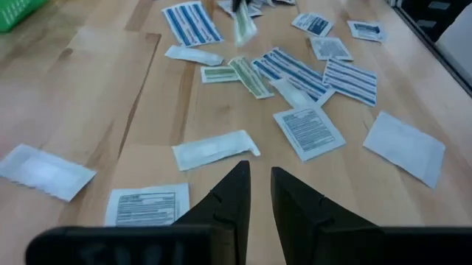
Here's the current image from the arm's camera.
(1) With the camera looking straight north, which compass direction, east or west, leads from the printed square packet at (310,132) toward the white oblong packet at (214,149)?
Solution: west
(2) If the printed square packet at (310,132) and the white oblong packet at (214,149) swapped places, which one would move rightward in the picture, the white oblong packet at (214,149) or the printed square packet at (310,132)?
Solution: the white oblong packet
